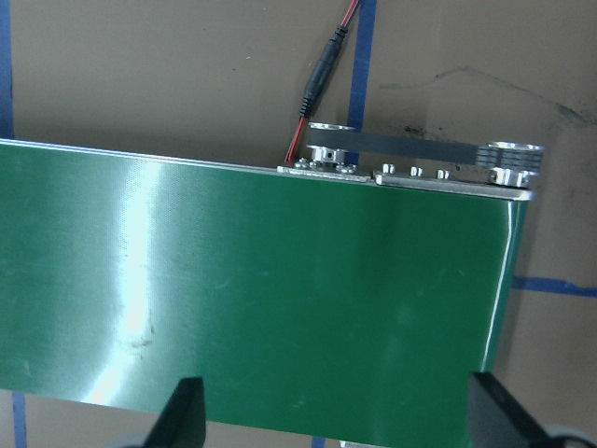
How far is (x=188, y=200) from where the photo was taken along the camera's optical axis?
233mm

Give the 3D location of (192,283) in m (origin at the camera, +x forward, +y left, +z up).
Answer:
(0.241, 0.061, -0.033)

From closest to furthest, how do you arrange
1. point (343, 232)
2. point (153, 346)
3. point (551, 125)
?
point (343, 232), point (153, 346), point (551, 125)

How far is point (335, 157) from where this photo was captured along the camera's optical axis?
25.1 centimetres

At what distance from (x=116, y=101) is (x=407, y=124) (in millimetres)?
198

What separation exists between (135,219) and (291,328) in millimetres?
105

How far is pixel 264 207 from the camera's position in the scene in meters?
0.230

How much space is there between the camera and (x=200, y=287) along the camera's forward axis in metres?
0.241

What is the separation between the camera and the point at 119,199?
0.236m

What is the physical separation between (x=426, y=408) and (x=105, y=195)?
0.214m

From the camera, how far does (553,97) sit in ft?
0.897

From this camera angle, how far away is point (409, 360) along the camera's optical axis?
0.782 ft

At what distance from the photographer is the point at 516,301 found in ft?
0.986

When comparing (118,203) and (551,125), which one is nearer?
(118,203)

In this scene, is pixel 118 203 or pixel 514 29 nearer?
pixel 118 203

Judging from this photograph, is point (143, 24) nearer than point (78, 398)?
No

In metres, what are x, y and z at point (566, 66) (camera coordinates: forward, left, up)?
(0.269, -0.166, 0.098)

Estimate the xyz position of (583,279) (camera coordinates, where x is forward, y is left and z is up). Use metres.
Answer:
(0.294, -0.192, -0.038)

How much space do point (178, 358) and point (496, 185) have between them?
19.9 cm

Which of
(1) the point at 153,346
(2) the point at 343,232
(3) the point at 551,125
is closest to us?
(2) the point at 343,232

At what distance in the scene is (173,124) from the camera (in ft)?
0.968

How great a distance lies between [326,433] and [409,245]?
0.120 metres
